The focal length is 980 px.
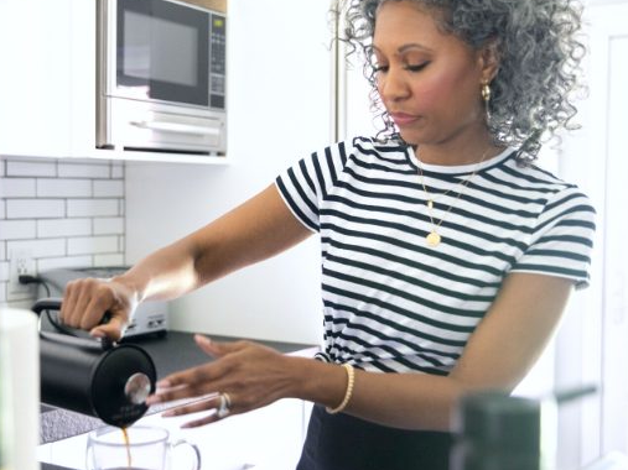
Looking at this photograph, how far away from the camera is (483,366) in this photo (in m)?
1.38

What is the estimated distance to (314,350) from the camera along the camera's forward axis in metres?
3.20

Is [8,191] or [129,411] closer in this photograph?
[129,411]

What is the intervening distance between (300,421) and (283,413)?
0.10 meters

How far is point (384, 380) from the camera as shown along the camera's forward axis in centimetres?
134

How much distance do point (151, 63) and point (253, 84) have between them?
485 millimetres

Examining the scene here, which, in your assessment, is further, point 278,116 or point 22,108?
point 278,116

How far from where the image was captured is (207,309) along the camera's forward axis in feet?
11.3

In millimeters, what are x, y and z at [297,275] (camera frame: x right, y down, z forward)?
(-54, 134, 3267)

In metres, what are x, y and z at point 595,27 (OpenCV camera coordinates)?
(1.06, -0.78, 3.79)

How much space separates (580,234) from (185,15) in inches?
77.5

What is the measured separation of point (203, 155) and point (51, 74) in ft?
2.23

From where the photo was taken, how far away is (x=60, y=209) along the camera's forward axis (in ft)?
10.8

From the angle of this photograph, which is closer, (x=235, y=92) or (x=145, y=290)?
(x=145, y=290)

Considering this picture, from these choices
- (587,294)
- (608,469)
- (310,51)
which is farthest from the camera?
(587,294)

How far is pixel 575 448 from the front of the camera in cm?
400

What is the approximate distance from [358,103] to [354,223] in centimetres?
178

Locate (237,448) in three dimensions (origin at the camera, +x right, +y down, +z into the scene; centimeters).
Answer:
(-22, 62, 283)

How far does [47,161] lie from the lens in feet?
10.5

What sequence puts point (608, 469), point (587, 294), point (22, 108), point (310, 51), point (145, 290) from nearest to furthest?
point (608, 469)
point (145, 290)
point (22, 108)
point (310, 51)
point (587, 294)

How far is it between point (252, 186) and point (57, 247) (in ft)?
2.28

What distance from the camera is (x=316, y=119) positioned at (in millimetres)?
3247

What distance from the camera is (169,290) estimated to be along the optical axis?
154 centimetres
